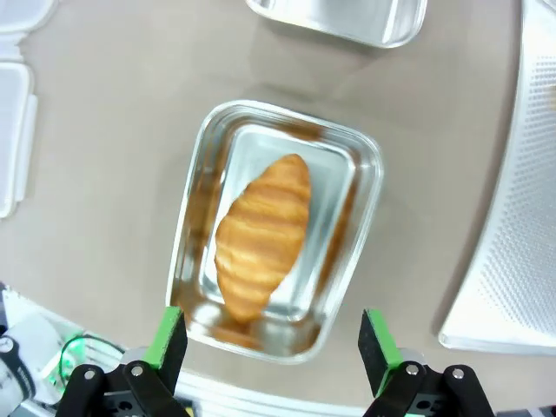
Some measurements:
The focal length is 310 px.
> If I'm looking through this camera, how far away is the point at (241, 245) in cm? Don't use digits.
Twenty-three centimetres
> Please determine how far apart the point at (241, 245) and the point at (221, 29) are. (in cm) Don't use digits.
Eighteen centimetres
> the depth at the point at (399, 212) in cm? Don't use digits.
Twenty-six centimetres
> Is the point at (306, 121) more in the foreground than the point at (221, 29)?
Yes
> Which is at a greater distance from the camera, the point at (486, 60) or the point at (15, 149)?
The point at (15, 149)
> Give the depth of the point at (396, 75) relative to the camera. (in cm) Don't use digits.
Twenty-three centimetres
